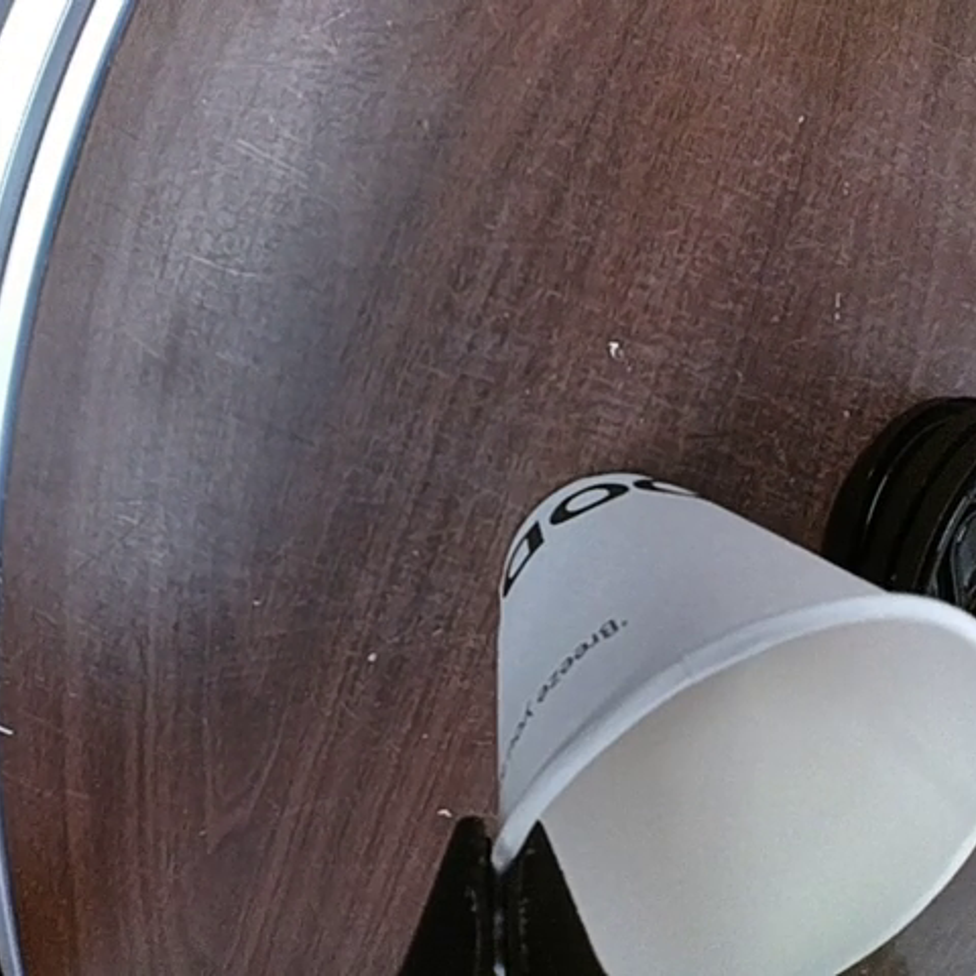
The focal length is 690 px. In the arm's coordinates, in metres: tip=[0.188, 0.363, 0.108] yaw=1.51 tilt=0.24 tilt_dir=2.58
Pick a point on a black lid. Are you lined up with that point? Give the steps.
Black lid: at (944, 537)
Where the gripper would land: (454, 612)
Error right in the image ≈ 0.114 m
Error up in the image ≈ 0.029 m
Image right, in the arm's axes = (cos(yaw), sin(yaw)) = (cos(1.51), sin(1.51)) = (0.061, 0.998)
Image up, in the arm's axes = (-sin(yaw), cos(yaw)) = (-0.998, 0.061)
Move = error right × image right + error up × image up = 0.114 × (0.061, 0.998) + 0.029 × (-0.998, 0.061) = (-0.022, 0.116) m
Target = tip + move = (0.188, 0.363) + (-0.022, 0.116) = (0.166, 0.479) m
Length of the move = √((-0.022)² + 0.116²) = 0.118 m
Lined up (within 0.02 m)? 0.118 ≥ 0.02, so no
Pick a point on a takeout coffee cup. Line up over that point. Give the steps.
Takeout coffee cup: at (757, 743)
Where the gripper would land: (454, 612)
Error right in the image ≈ 0.059 m
Error up in the image ≈ -0.008 m
Image right, in the arm's axes = (cos(yaw), sin(yaw)) = (cos(1.51), sin(1.51)) = (0.061, 0.998)
Image up, in the arm's axes = (-sin(yaw), cos(yaw)) = (-0.998, 0.061)
Move = error right × image right + error up × image up = 0.059 × (0.061, 0.998) + (-0.008) × (-0.998, 0.061) = (0.012, 0.058) m
Target = tip + move = (0.188, 0.363) + (0.012, 0.058) = (0.200, 0.421) m
Length of the move = √(0.012² + 0.058²) = 0.059 m
Lined up already (within 0.02 m)? 0.059 ≥ 0.02, so no
